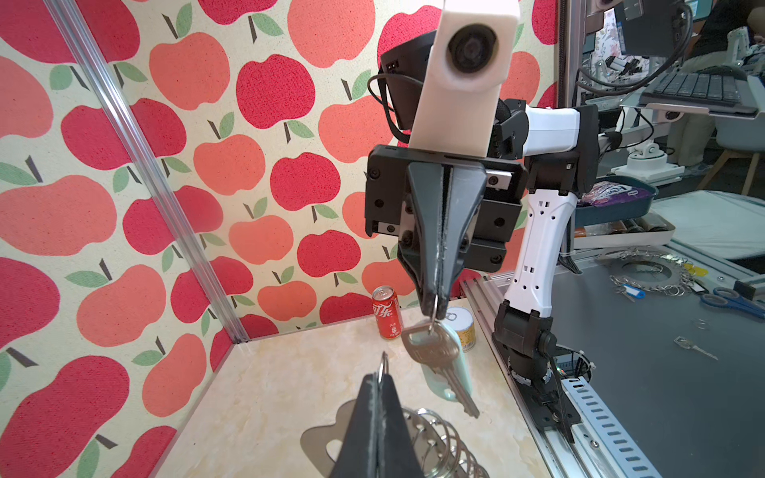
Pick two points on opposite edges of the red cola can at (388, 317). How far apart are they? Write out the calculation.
Actual size ≈ 12.9 cm
Endpoints: (382, 286), (392, 339)
Size in pixels = √((392 - 382)² + (339 - 286)²) = 54 px
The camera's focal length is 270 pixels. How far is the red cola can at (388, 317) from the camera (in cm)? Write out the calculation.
Depth = focal length × actual size / size in pixels = 270 × 12.9 / 54 = 64.5 cm
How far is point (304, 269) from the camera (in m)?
0.806
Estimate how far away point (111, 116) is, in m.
0.632
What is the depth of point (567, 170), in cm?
40.2
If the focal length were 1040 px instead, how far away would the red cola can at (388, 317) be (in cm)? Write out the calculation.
Depth = focal length × actual size / size in pixels = 1040 × 12.9 / 54 = 248.4 cm
